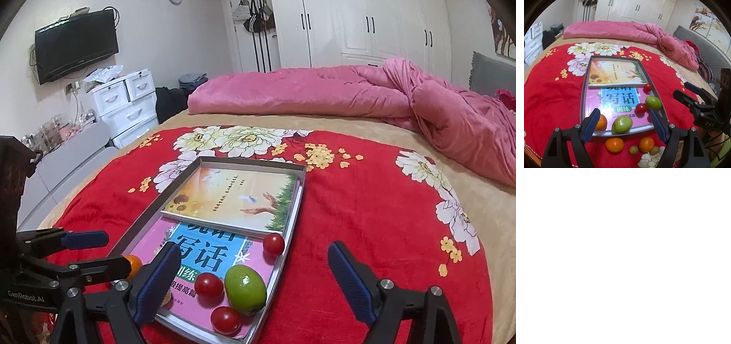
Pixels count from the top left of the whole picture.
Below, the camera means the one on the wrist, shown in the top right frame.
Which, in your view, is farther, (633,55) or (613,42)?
(613,42)

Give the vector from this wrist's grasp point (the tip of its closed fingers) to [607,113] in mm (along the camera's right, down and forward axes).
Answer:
(-48, 30, 66)

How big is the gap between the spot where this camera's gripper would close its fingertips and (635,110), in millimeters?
100

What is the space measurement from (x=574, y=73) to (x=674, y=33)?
237.5 cm

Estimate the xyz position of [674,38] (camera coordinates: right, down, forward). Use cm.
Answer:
(54.9, -57.4, 65.5)

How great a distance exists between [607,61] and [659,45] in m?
0.64

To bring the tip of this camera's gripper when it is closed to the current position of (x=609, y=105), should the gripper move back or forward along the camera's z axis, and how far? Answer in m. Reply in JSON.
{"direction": "forward", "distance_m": 0.081}

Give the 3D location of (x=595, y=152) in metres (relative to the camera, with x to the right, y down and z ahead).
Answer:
(-0.070, 0.146, 0.128)

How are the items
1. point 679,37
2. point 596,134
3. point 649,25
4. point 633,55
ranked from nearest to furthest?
point 596,134
point 633,55
point 649,25
point 679,37

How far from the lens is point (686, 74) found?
51.2cm

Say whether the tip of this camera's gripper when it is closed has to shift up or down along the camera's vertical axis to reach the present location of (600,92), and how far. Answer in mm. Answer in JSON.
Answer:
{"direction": "up", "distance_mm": 22}

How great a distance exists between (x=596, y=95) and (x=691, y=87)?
27.2 centimetres

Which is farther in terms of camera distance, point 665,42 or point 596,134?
point 665,42

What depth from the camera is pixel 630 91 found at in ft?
0.85

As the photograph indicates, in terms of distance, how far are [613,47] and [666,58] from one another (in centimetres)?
39.9

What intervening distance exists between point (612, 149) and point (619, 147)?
1.5 centimetres

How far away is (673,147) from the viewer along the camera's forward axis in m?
0.04

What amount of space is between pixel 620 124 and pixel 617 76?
0.576 ft

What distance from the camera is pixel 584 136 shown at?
61 millimetres

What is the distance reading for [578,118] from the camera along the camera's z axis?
0.17 metres

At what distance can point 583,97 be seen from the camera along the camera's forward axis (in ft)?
0.61

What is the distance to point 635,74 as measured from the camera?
1.023ft

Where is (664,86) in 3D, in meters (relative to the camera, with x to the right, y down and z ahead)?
(0.168, -0.009, 0.321)

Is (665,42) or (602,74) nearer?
(602,74)

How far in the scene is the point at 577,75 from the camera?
0.24 m

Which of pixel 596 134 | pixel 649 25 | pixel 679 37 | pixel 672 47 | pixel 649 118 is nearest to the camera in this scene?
pixel 596 134

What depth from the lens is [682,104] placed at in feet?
0.91
